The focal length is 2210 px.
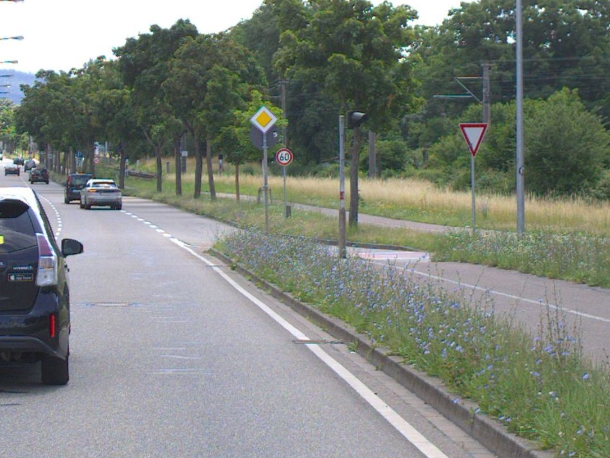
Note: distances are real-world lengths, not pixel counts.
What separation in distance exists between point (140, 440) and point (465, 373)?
9.76 ft

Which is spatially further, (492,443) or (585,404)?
(492,443)

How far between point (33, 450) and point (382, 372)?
6447 mm

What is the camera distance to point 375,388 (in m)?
17.4

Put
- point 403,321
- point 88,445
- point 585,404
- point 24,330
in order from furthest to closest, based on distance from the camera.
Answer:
point 403,321, point 24,330, point 88,445, point 585,404

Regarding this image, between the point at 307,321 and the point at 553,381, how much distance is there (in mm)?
13516

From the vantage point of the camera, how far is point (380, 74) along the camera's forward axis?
230ft

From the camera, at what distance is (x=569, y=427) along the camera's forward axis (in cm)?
1218

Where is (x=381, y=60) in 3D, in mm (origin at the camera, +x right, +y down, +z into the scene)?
(2471, -5438, 72117)

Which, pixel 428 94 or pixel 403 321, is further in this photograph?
pixel 428 94

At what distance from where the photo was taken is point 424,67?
2806 inches

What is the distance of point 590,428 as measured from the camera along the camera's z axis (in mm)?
11437

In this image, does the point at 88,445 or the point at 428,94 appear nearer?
the point at 88,445

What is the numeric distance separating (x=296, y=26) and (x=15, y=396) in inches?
2233

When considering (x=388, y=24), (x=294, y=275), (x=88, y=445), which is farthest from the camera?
(x=388, y=24)

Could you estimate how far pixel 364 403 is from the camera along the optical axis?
52.9ft

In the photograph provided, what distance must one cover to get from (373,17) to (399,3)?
1.32 m

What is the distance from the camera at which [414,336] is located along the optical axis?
19827 mm

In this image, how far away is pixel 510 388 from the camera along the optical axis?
14.0m

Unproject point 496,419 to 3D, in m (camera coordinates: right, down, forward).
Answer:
(1.18, 1.17, 13.83)

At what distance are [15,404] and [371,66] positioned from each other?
5432 cm

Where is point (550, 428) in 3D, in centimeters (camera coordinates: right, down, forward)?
(139, 113, 1267)

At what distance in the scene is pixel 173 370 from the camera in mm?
19060
